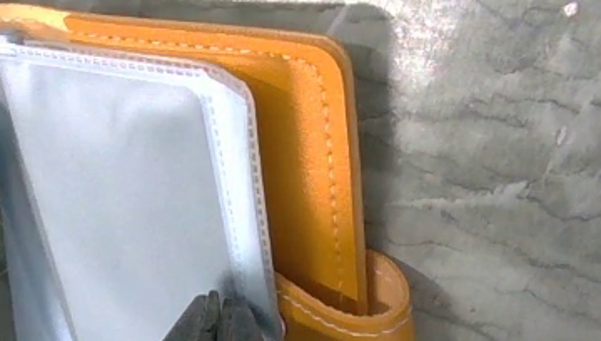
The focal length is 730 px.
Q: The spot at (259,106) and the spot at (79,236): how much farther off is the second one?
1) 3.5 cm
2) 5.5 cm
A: 1
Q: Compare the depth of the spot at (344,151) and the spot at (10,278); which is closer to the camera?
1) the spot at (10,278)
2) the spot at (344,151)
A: 2
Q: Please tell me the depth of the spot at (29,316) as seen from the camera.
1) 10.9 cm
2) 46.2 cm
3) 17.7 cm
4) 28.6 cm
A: 3
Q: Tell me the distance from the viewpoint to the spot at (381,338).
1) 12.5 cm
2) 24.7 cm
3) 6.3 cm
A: 1
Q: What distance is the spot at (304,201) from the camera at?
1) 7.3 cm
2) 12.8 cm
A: 2
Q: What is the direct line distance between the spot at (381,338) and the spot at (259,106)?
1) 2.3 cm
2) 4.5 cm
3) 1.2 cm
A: 2
